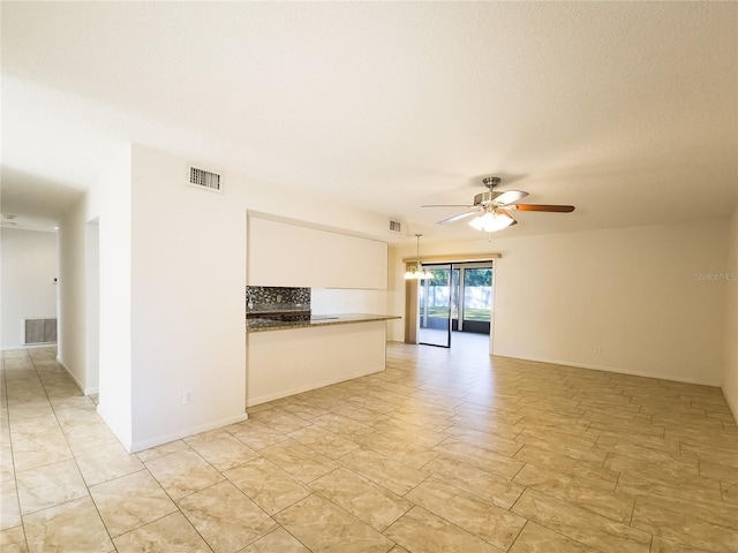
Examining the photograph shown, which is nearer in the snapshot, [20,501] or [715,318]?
[20,501]

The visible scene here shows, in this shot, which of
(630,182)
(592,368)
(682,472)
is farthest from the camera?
(592,368)

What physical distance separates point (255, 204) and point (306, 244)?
3.32 ft

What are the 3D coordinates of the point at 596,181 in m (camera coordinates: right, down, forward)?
(2.35, -0.98, 3.46)

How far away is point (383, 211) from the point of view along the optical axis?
5035mm

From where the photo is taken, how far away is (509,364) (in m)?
6.42

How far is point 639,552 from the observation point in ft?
6.02

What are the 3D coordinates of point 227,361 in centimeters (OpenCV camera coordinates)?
(-146, 88, 348)

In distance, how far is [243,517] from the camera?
2.06 meters

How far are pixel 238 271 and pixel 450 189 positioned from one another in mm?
2503

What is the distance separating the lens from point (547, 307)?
6.66 m

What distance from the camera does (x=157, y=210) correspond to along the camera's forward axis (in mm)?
2941

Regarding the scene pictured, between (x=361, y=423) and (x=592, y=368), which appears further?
(x=592, y=368)

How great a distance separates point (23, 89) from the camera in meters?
2.00

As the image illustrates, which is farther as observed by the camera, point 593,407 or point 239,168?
point 593,407

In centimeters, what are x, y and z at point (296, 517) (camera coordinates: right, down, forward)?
(-45, 149, 208)

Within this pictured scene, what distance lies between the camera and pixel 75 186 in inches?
157

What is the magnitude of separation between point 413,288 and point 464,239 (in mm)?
1881

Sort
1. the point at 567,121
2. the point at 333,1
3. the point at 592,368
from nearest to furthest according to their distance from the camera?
the point at 333,1 → the point at 567,121 → the point at 592,368

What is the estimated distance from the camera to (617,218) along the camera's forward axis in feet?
16.9

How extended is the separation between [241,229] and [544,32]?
3009 mm

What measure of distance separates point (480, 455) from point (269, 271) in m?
2.93

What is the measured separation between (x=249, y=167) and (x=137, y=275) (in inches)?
55.1
